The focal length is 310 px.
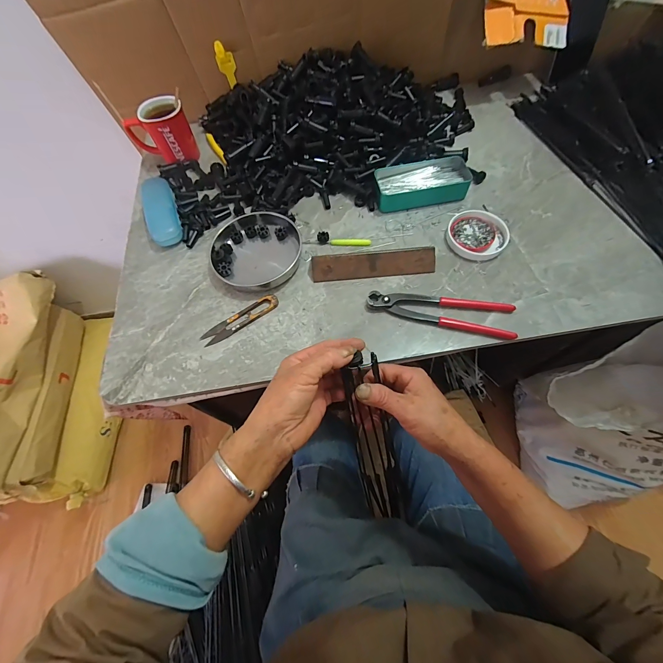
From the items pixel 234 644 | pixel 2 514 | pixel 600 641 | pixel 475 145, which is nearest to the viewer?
pixel 600 641

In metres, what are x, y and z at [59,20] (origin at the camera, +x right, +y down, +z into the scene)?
(-0.466, -0.533, 0.532)

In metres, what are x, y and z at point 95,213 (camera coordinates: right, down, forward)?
(-1.088, -0.543, 1.432)

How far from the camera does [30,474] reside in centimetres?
86.4

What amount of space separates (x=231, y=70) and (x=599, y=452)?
1.328 m

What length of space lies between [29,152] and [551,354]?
1980 mm

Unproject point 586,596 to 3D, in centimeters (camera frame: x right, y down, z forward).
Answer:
(21.8, 22.7, 26.6)

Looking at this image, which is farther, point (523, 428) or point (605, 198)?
point (523, 428)

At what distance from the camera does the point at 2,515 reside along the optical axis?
1033 mm

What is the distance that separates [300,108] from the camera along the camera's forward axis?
59.9cm

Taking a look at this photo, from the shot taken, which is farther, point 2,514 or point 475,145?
point 2,514

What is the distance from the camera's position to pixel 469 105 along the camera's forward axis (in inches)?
26.98

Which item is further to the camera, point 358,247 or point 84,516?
point 84,516

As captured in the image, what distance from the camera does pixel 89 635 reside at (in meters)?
0.211

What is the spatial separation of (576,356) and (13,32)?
2.064 meters

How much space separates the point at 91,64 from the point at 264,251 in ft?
1.706

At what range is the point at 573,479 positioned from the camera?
0.972 m

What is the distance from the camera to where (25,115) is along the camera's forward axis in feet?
3.826

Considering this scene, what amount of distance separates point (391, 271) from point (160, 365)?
0.355 m

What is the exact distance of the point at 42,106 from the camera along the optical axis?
118.6cm

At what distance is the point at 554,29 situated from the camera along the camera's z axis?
1.952 ft

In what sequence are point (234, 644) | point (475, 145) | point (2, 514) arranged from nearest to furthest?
point (475, 145)
point (234, 644)
point (2, 514)

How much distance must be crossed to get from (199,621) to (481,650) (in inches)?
35.00
